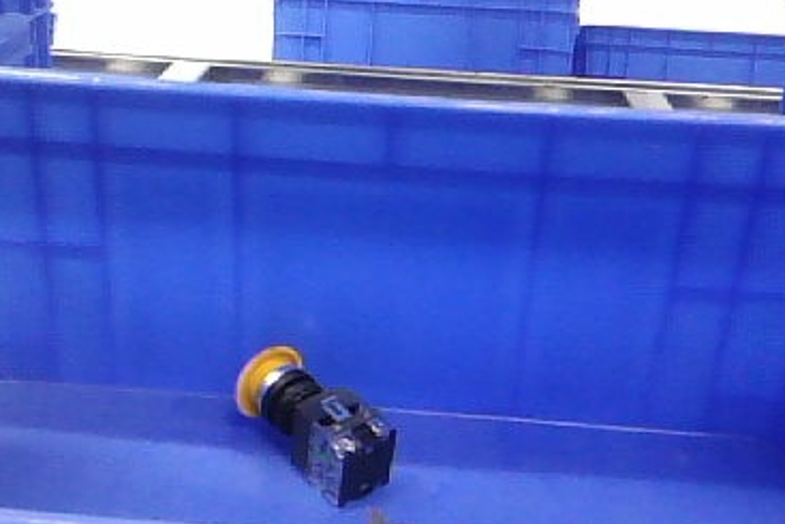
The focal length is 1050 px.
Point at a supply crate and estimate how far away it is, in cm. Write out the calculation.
Pixel: (514, 28)
Edges: (274, 16), (573, 32)
Apparent size = √((573 − 274)² + (32 − 16)²) = 299 px
Real size ≈ 41.9 cm
Distance = focal length × real size / apparent size = 1050 × 41.9 / 299 = 147.1 cm
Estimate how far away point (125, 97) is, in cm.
46.8
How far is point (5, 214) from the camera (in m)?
0.498
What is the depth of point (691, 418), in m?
0.517
